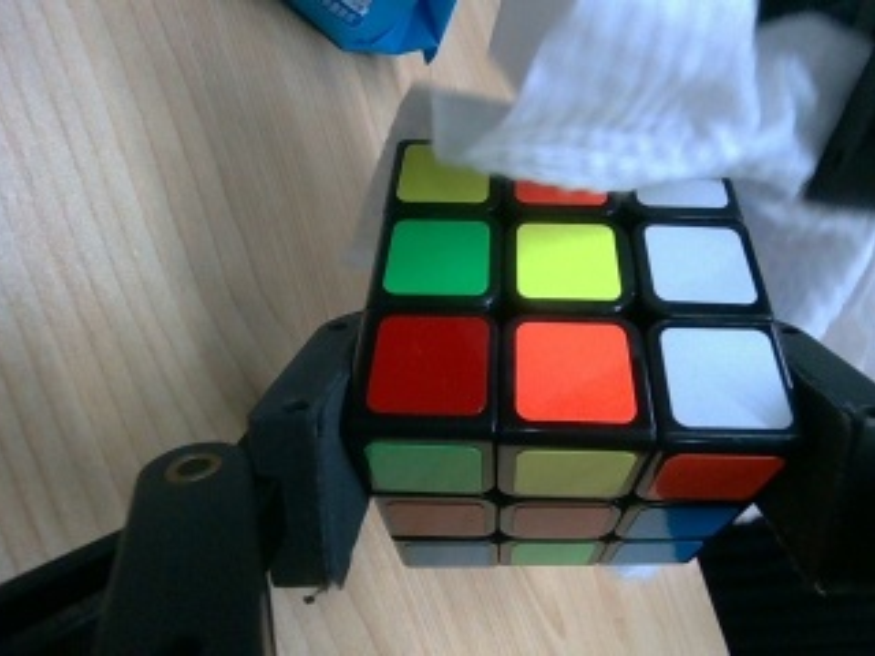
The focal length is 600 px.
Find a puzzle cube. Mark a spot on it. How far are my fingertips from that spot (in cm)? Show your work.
Where the fingertips would meet: pixel (541, 362), depth ≈ 11.2 cm
Puzzle cube: pixel (572, 370), depth ≈ 6.7 cm
Forward = object depth - fingertip depth = 6.7 - 11.2 = -4.5 cm
Right of the fingertips ≈ 0.0 cm
Down from the fingertips ≈ -0.2 cm
Straight-line distance = √(forward² + right² + down²) = √((-4.5)² + 0.0² + (-0.2)²) = 4.5 cm
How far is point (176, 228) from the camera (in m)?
0.143
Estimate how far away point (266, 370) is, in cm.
15.5
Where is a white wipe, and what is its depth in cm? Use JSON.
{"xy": [679, 94], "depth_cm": 8.9}
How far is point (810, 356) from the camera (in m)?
0.073
